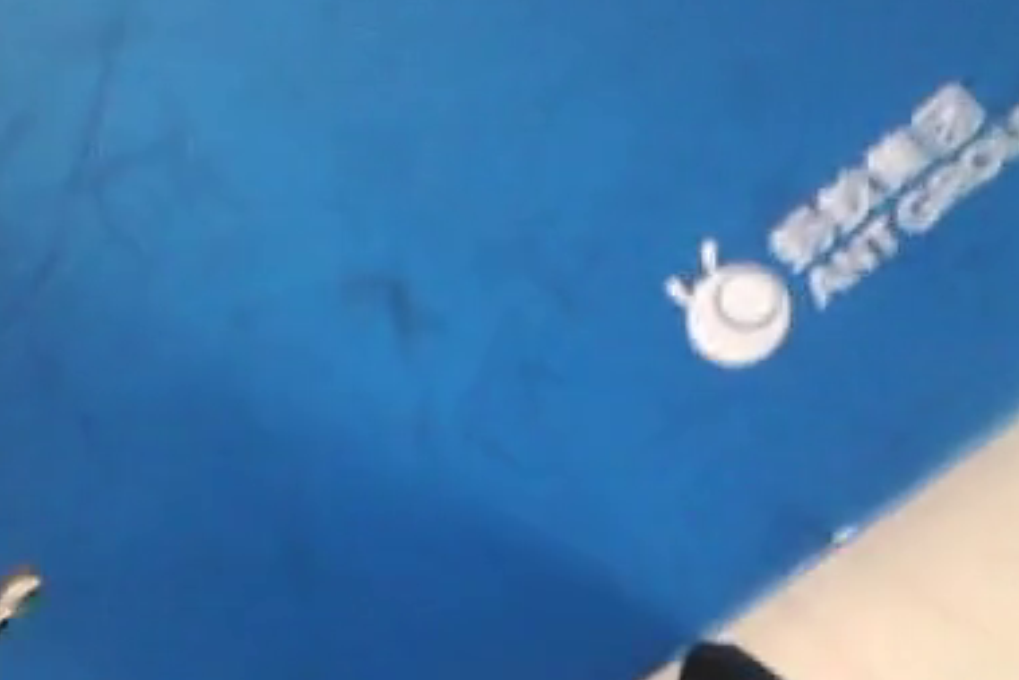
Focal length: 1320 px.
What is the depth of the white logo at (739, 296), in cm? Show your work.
Physical size ≈ 1.0 cm
Opposite edges: (690, 346), (768, 268)
Size in the image = √((768 − 690)² + (346 − 268)²) = 110 px
Distance from the camera = focal length × physical size ÷ size in the image = 1320 × 1.0 ÷ 110 = 12.0 cm
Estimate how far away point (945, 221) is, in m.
0.12
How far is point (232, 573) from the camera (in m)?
0.15
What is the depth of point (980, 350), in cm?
12.1
